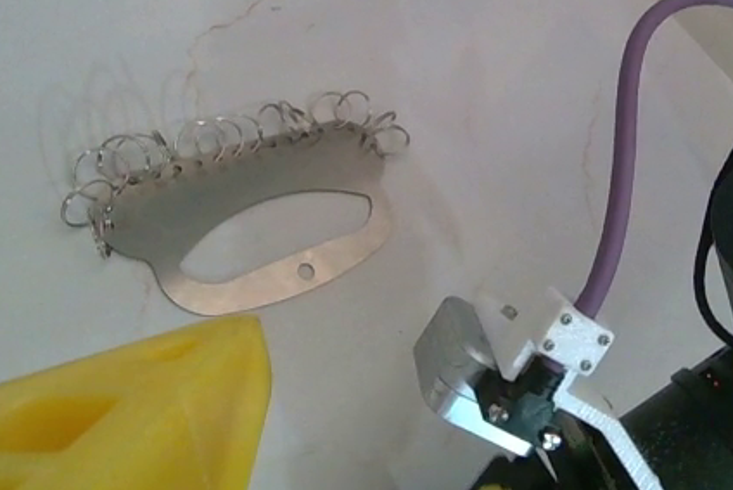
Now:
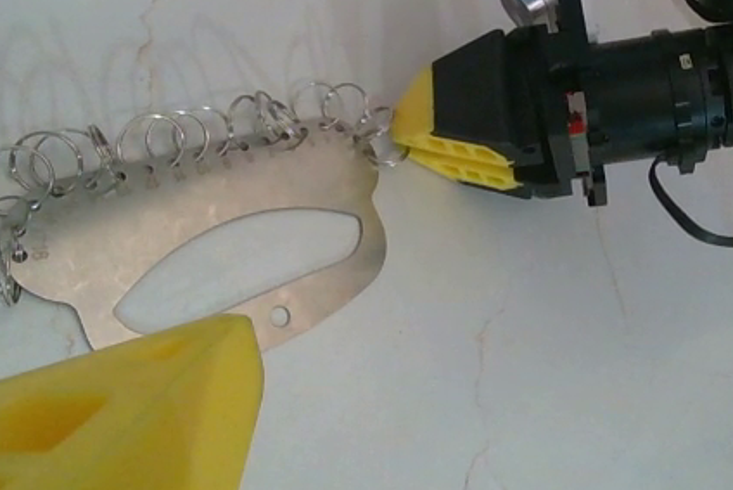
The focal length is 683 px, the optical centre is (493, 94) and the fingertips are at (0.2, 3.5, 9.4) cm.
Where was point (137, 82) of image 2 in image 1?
[187, 99]
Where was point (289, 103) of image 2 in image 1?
[307, 109]
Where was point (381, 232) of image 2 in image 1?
[388, 207]
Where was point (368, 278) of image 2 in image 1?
[378, 242]
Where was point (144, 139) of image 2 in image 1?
[194, 141]
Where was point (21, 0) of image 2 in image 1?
[98, 45]
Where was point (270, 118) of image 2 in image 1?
[292, 122]
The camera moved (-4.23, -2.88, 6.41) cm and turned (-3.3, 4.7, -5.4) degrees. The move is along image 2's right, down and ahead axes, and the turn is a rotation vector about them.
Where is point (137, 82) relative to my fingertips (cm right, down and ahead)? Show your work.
Same point in image 1: (187, 99)
Lens distortion: small
With the camera's turn undone = (187, 99) rotated by (3.3, -4.7, 5.4) degrees = (119, 26)
Shift in y = 26 - 82 = -56 px
Pixels from centre = 26 - 94 = -68 px
Depth = (focal length * move down - pixels from centre * move ahead) / shift = (683 * (-2.88) - (-68) * 6.41) / (-56) = (-1967.04 - (-435.88)) / (-56) = -1531.16 / (-56) = 27.3 cm
Right of the camera ~ -14.4 cm
Down from the camera ~ -0.5 cm
Offset = (right, down, depth) - fingertips = (-14.4, -0.5, 27.3) - (0.2, 3.5, 9.4) = (-14.6, -4.0, 17.9) cm
Between the fingers? no
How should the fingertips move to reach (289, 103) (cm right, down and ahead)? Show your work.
Same point in image 1: (307, 109)
Lens distortion: small
With the camera's turn undone = (307, 109) rotated by (3.3, -4.7, 5.4) degrees = (246, 49)
Shift in y = 49 - 103 = -54 px
Pixels from centre = 49 - 94 = -45 px
Depth = (focal length * move down - pixels from centre * move ahead) / shift = (683 * (-2.88) - (-45) * 6.41) / (-54) = (-1967.04 - (-288.45)) / (-54) = -1678.59 / (-54) = 31.1 cm
Right of the camera = (x - centre x) * depth / focal length = (289 - 493) * 31.1 / 683 = -9.3 cm
Down from the camera = (y - centre y) * depth / focal length = (103 - 94) * 31.1 / 683 = 0.4 cm
Offset = (right, down, depth) - fingertips = (-9.3, 0.4, 31.1) - (0.2, 3.5, 9.4) = (-9.5, -3.1, 21.7) cm
Between the fingers? no
